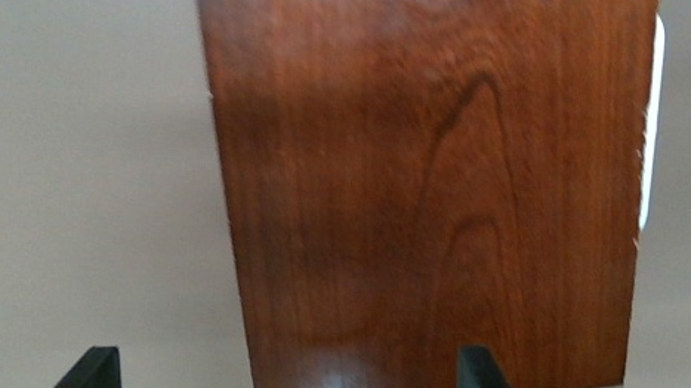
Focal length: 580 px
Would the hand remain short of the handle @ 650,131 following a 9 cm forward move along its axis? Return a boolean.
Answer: True
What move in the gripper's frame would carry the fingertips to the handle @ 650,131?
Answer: Right 20.5 cm, up 5.9 cm, forward 18.4 cm
